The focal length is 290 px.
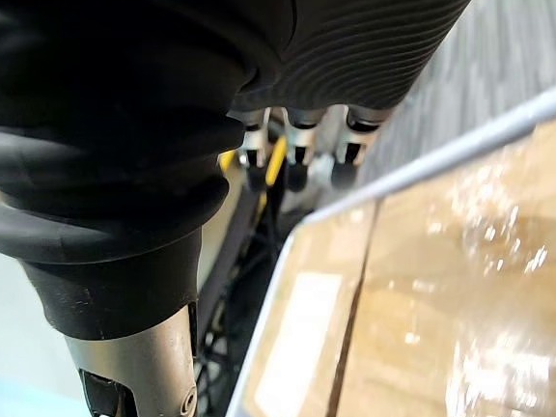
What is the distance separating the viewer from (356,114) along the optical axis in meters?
0.114

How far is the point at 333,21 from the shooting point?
0.222 feet

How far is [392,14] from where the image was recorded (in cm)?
6.8

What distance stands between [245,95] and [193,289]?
6.1 cm

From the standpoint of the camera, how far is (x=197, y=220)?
65mm

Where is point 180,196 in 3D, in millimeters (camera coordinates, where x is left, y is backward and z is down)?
(21, -61, -3)

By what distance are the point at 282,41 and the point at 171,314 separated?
7.2 centimetres

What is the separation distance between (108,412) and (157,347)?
0.069 ft

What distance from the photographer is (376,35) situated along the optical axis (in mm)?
74

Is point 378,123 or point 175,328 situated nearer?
point 175,328

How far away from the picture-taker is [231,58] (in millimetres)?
59

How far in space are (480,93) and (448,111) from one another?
0.091 meters

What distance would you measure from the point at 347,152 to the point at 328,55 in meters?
0.067

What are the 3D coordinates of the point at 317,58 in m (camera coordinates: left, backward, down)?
(-0.010, -0.079, -0.039)

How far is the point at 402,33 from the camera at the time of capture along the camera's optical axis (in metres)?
0.074

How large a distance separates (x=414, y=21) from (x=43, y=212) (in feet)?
0.291

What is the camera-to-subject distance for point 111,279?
2.36 inches

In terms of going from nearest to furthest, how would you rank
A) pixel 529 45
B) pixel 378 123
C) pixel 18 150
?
pixel 18 150 < pixel 378 123 < pixel 529 45

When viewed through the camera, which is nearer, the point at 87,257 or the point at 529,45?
the point at 87,257

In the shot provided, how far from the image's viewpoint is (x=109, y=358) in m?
0.068

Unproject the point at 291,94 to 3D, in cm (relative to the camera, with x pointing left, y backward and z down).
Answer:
(-0.4, -9.3, -3.6)

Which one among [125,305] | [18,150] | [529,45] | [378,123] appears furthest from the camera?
[529,45]

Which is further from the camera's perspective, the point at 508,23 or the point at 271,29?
the point at 508,23
